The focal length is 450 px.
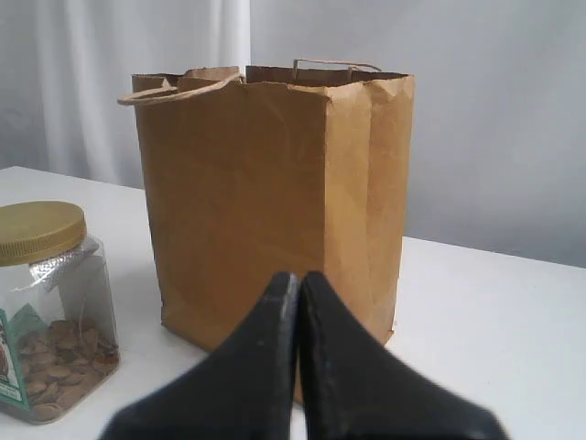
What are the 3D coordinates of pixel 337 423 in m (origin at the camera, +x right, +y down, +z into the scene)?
(0.005, 0.025, 0.052)

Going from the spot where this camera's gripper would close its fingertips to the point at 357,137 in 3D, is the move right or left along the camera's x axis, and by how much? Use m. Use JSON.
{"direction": "right", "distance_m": 0.051}

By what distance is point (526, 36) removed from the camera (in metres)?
0.667

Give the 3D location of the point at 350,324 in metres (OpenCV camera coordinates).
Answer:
(0.011, 0.024, 0.087)

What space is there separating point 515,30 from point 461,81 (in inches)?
3.88

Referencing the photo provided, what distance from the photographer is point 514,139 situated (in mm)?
713

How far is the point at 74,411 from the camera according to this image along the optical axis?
39.2 cm

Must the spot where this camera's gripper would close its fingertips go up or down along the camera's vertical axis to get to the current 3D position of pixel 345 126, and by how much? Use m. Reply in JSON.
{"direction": "up", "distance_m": 0.090}

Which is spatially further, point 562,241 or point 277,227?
point 562,241

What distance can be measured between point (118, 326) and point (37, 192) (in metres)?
0.556

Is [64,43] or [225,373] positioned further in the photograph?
[64,43]

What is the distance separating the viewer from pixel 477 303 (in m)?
0.559

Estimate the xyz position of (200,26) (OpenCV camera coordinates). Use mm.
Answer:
(-179, -346, 896)

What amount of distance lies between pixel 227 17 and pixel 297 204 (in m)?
0.626

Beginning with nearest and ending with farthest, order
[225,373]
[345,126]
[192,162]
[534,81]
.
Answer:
[225,373]
[345,126]
[192,162]
[534,81]

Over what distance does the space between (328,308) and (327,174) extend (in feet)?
0.812

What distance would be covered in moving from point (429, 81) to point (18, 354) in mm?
670

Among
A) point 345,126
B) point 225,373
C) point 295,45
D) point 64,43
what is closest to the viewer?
point 225,373

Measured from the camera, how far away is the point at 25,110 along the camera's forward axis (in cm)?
115.7

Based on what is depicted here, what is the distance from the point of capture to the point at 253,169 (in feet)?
1.228

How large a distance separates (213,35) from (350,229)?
64.3 centimetres

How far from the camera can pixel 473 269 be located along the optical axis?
2.099 ft

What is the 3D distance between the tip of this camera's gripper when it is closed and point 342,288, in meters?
0.274

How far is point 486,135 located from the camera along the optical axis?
2.393 feet

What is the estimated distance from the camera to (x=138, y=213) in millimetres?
829

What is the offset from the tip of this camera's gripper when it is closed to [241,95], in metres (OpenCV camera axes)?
(-0.042, -0.119, 0.242)

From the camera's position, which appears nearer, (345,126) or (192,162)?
(345,126)
